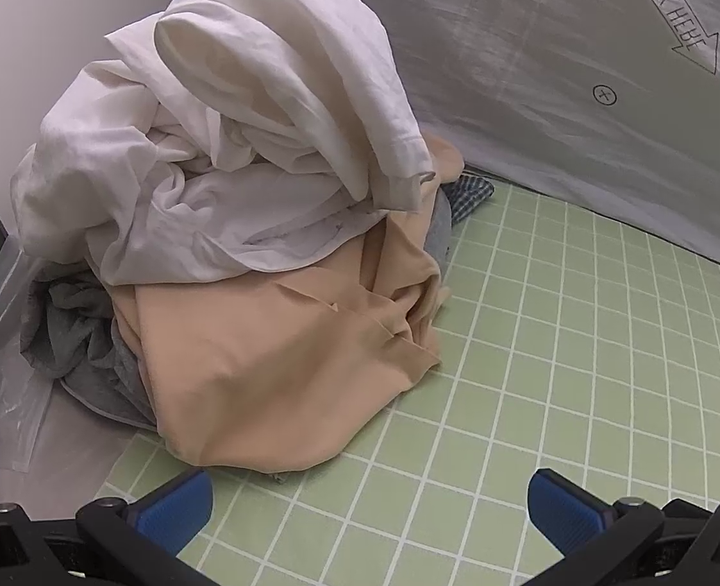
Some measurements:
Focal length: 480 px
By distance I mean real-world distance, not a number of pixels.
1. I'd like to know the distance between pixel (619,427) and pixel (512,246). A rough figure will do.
About 231 millimetres.
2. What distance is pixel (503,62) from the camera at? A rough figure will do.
About 513 millimetres.
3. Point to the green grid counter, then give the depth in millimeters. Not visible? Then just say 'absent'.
(596,355), 391 millimetres
